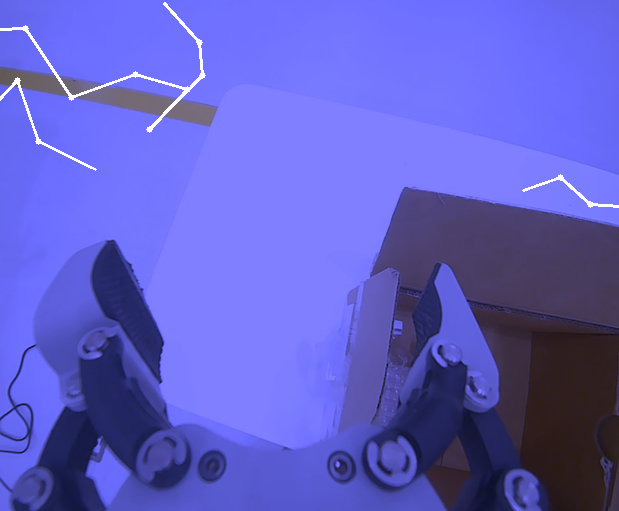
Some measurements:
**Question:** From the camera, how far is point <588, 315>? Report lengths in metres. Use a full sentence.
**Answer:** Measured from the camera, point <588, 315> is 0.34 m away.

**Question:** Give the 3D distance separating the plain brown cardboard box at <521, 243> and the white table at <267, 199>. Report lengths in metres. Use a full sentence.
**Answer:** Measured point to point, the plain brown cardboard box at <521, 243> and the white table at <267, 199> are 0.37 m apart.

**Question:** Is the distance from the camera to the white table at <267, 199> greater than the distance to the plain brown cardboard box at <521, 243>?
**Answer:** Yep.

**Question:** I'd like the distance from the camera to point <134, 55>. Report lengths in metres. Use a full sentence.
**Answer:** Seen from the camera, point <134, 55> lies at a depth of 0.63 m.

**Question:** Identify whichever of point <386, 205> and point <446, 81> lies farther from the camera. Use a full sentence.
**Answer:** Measured from the camera, the farther of point <386, 205> and point <446, 81> is point <446, 81>.

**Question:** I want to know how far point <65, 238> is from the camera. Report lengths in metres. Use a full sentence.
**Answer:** Point <65, 238> is at a depth of 0.52 m.

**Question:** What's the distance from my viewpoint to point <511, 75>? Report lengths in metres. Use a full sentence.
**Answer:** Measured from the camera, point <511, 75> is 0.67 m away.

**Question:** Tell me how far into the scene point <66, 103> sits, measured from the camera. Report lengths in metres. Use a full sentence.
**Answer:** In this image, the depth of point <66, 103> is roughly 0.59 m.

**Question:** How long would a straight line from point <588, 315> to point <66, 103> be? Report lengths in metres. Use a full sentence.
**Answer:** Measured point to point, point <588, 315> and point <66, 103> are 0.95 m apart.

